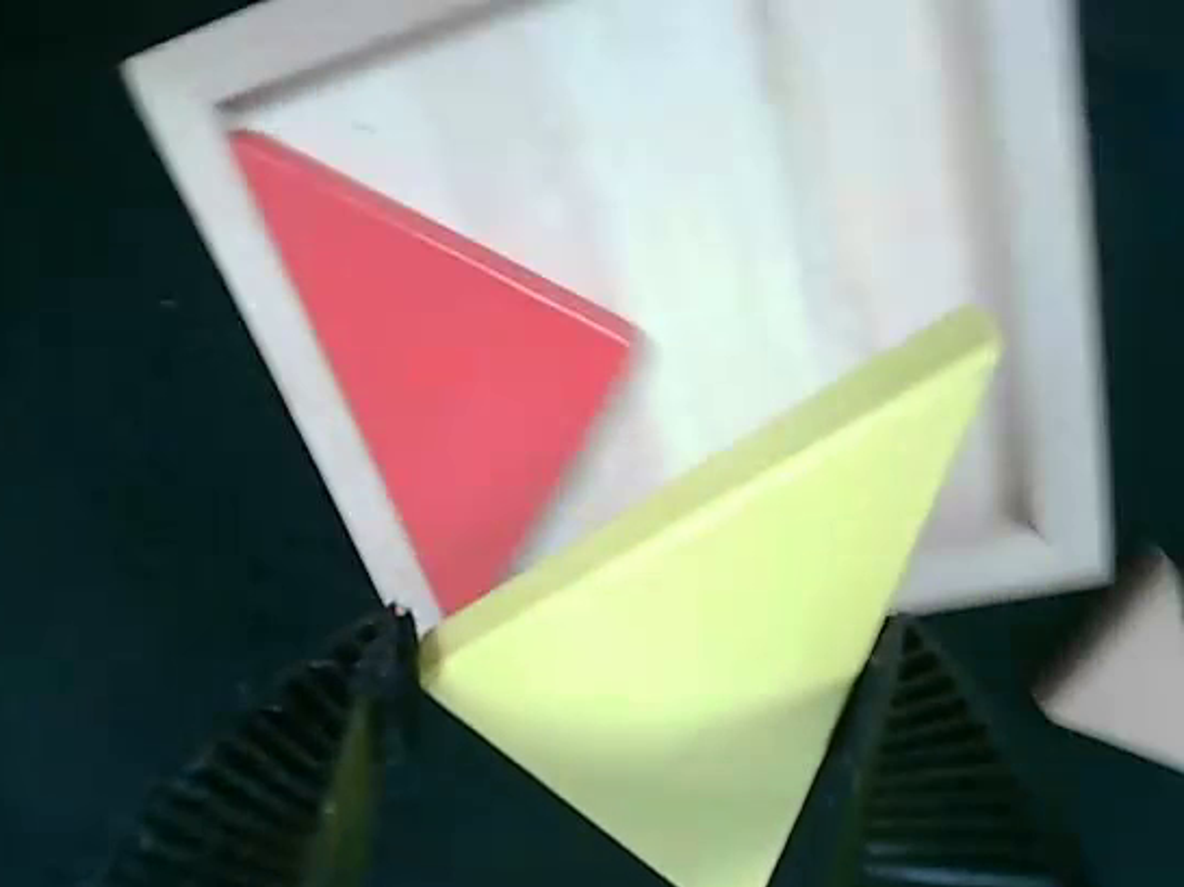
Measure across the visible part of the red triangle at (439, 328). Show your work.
True size ≈ 3.9 cm
Opposite edges: (334, 376), (545, 280)
Size in pixels = sqrt((545 - 334)^2 + (376 - 280)^2) = 232 px
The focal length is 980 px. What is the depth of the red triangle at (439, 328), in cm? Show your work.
Depth = focal length * true size / size in pixels = 980 * 3.9 / 232 = 16.5 cm
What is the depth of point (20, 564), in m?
0.197
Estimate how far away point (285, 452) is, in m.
0.179
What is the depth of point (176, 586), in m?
0.197
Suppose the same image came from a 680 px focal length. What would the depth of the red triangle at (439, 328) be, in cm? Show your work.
Depth = focal length * true size / size in pixels = 680 * 3.9 / 232 = 11.4 cm
